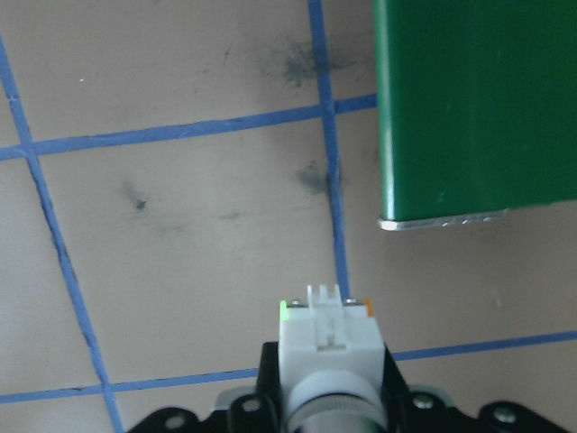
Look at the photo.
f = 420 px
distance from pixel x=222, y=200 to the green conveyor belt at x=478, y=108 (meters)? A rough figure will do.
0.21
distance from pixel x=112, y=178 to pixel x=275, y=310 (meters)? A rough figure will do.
0.18
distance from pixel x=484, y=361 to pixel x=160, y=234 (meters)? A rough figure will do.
0.33
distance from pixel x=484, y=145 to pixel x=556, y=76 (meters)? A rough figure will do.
0.06
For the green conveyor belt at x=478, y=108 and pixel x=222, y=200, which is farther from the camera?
pixel x=222, y=200
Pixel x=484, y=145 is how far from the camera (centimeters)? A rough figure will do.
27
